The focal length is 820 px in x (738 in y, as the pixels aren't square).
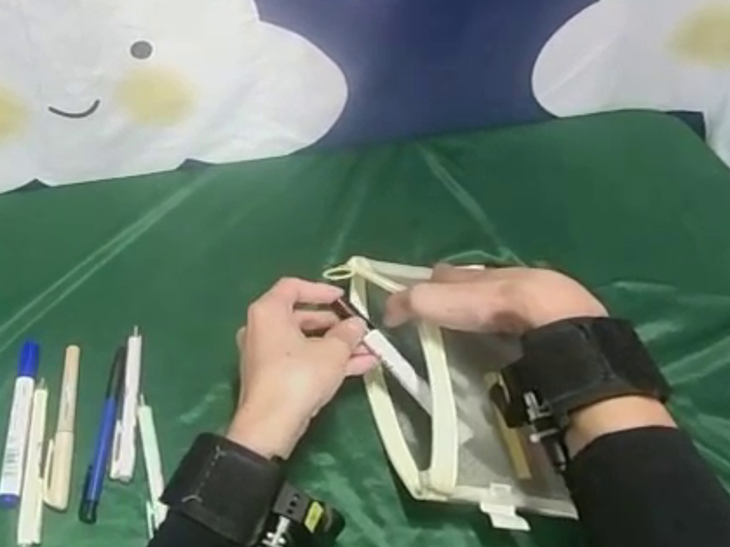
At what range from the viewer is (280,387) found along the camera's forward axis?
1.588ft

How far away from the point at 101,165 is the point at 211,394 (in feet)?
0.897

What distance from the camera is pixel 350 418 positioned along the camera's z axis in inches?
23.37

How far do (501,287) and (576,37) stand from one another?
0.349 m

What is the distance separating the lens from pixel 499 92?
0.787 m

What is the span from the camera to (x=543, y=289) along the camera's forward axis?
51.7 centimetres

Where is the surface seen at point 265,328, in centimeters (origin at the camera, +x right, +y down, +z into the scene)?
(-6.2, 3.8, 51.7)

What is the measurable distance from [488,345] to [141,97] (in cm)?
35.6

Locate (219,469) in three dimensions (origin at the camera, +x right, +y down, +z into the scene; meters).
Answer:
(-0.079, 0.119, 0.449)

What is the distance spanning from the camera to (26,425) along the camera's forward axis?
55.1cm

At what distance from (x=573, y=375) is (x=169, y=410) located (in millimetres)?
269

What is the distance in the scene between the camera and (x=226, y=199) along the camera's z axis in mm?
718

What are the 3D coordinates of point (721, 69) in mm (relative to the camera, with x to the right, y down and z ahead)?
(301, -200, 804)

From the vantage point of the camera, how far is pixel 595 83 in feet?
2.647

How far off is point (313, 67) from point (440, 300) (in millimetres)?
281

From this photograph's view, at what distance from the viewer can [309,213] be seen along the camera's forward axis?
28.15 inches

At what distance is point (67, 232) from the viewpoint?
68.0cm
